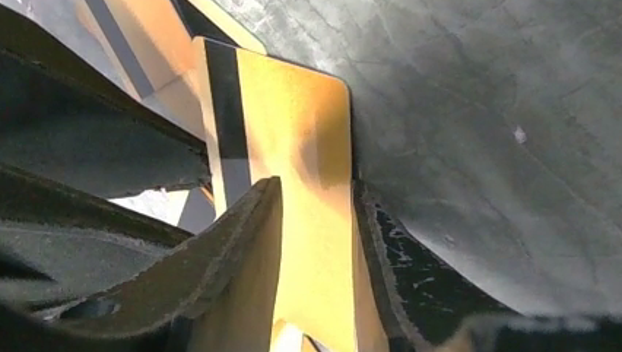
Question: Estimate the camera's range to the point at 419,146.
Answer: 13.0 centimetres

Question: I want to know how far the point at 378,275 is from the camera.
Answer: 9.0 centimetres

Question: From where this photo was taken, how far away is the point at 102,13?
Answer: 20.2 centimetres

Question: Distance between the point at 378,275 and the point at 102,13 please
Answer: 15.1 centimetres

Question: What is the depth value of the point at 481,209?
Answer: 12.7 centimetres

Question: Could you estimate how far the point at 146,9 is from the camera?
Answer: 18.0 centimetres

